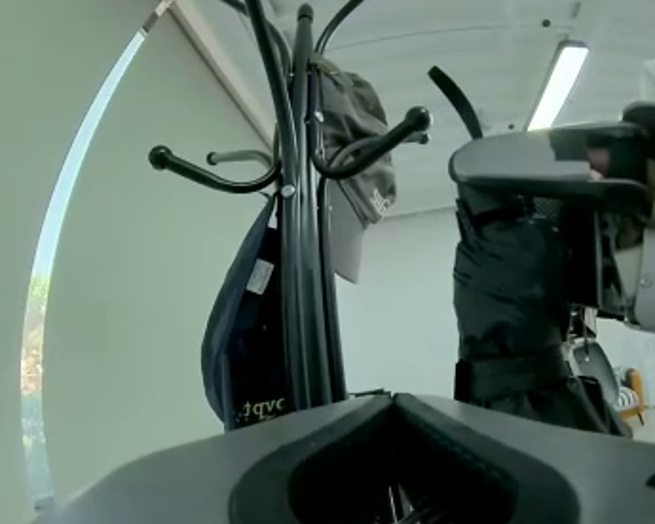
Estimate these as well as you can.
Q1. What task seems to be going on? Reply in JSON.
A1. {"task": "unclear, possibly hanging or picking up a cap at a coat stand", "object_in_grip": null}

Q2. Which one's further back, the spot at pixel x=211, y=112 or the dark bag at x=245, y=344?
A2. spot at pixel x=211, y=112

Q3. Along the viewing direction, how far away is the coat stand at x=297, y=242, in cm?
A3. 24.0

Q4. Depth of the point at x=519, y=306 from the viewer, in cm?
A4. 12.3

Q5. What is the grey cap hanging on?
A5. The black coat stand.

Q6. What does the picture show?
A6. A low, wide-angle view looks up at a black coat stand with caps hanging from it, beside some dark equipment in a room with pale walls and a lit ceiling light.

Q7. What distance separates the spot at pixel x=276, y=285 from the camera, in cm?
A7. 26.2

